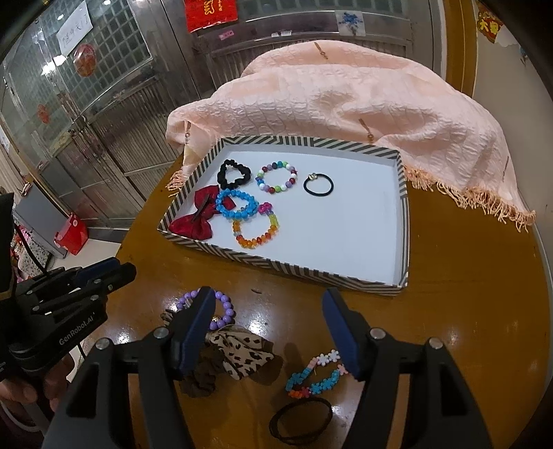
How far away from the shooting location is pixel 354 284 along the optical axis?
0.198m

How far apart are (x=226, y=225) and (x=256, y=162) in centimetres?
13.9

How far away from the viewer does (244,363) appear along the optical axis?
0.517ft

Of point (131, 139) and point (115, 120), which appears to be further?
point (131, 139)

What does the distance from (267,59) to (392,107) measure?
1.250 ft

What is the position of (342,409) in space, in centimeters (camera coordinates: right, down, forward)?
(7.4, 17.0, 14.5)

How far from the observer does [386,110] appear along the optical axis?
0.865 ft

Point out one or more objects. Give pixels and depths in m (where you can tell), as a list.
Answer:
- striped tray (277, 264): 0.223 m
- blue bead bracelet (237, 204)
- brown scrunchie (204, 378): 0.178 m
- orange-and-yellow bead bracelet (256, 225)
- multicolour bead bracelet (277, 178)
- little flower-bead bracelet (316, 375)

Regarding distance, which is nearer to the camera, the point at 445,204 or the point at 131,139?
the point at 445,204

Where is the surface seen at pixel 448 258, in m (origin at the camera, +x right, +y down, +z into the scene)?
(0.237, 0.030, 0.201)

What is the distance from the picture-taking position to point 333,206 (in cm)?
27.9

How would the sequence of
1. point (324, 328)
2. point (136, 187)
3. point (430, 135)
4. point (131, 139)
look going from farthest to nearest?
point (136, 187)
point (131, 139)
point (430, 135)
point (324, 328)

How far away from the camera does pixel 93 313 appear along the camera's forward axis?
0.093 m

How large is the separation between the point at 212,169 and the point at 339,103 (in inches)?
10.52

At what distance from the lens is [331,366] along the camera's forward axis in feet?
0.573

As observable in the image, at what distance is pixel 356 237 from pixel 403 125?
0.223m

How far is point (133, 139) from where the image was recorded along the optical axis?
0.816 metres

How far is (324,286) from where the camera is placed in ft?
0.743
